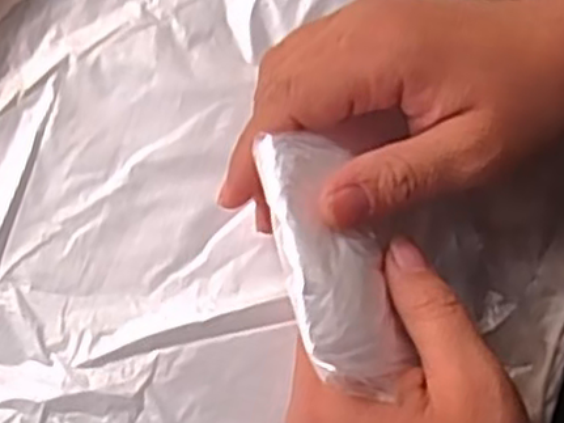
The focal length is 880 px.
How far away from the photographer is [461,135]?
0.266 m

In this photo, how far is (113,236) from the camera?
0.315 metres

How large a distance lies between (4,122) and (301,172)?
12.1 centimetres

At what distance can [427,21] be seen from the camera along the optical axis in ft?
0.887

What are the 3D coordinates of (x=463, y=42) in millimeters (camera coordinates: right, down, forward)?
(55, -51, 266)

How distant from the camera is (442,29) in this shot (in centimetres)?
26.9

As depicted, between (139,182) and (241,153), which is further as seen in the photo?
(139,182)

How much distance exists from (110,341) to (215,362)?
0.121 feet

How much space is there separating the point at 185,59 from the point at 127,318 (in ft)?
0.318

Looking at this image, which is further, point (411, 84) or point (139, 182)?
point (139, 182)

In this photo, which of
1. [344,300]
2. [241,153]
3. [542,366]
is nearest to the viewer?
[344,300]

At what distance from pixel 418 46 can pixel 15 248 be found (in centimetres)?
15.7

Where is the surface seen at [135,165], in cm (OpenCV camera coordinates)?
(-5.3, -1.7, 32.0)

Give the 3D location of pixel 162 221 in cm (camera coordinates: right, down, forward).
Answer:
(-4.2, 0.4, 31.5)

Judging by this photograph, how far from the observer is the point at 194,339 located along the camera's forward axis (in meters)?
0.306

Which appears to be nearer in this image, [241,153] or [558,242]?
[241,153]

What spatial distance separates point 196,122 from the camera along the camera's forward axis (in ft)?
1.053

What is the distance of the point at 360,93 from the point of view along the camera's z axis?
0.268 m

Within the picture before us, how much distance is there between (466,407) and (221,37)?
0.164m

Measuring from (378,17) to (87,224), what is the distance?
0.415ft

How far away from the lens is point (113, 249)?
12.37 inches

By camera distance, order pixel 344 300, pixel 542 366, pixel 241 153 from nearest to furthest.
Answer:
pixel 344 300, pixel 241 153, pixel 542 366

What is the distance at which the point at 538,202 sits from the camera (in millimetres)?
320
